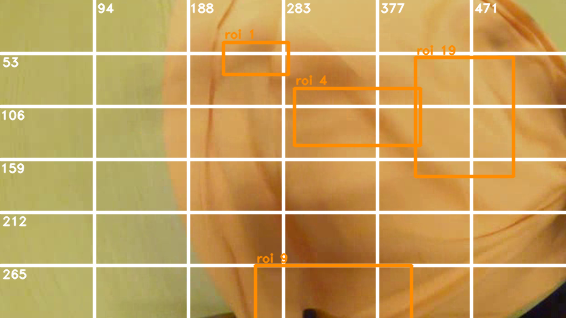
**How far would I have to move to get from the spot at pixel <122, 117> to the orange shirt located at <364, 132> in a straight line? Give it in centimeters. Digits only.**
13.4

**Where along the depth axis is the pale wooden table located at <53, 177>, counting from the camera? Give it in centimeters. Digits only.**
14.3

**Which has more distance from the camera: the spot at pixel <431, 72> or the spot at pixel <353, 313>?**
spot at pixel <431, 72>

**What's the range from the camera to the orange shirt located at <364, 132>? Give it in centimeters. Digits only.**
14.7

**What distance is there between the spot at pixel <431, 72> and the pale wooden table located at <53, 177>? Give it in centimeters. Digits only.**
24.4

